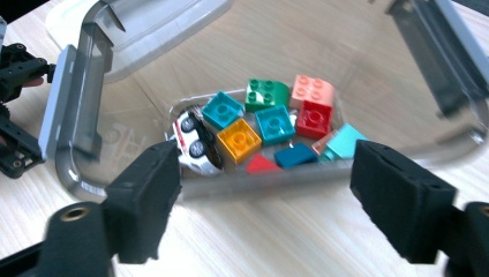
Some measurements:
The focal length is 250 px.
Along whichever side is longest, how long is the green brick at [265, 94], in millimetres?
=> 46 mm
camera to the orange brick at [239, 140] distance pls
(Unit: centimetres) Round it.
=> 26 cm
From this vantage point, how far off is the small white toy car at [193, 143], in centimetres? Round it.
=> 22 cm
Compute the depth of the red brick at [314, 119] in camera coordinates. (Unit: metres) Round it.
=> 0.26 m
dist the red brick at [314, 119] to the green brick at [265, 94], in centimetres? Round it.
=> 6 cm
